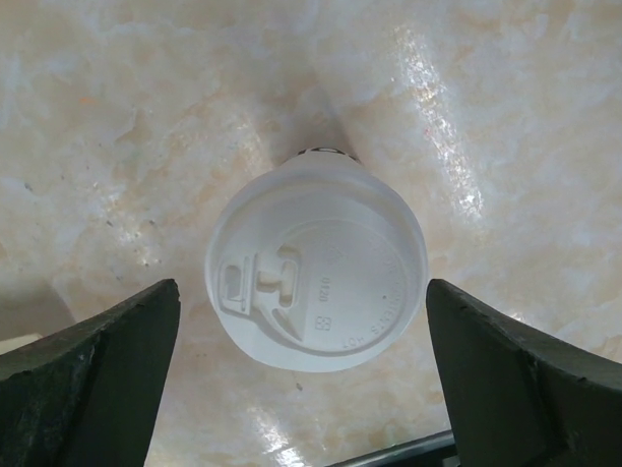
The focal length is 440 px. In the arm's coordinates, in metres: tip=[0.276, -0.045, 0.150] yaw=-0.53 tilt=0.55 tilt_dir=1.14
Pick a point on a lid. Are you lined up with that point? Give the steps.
Lid: at (318, 258)
Spot straight below the gripper: (306, 265)
Error right in the image ≈ 0.004 m
Error up in the image ≈ 0.003 m
Image right, in the arm's axes = (cos(yaw), sin(yaw)) = (cos(-0.53), sin(-0.53)) = (0.863, -0.506)
Image up, in the arm's axes = (-sin(yaw), cos(yaw)) = (0.506, 0.863)
Move = error right × image right + error up × image up = 0.004 × (0.863, -0.506) + 0.003 × (0.506, 0.863) = (0.005, 0.001) m
Target = tip + move = (0.276, -0.045) + (0.005, 0.001) = (0.281, -0.044) m
Length of the move = √(0.005² + 0.001²) = 0.005 m
Lined up (within 0.02 m)? 0.005 < 0.02, so yes
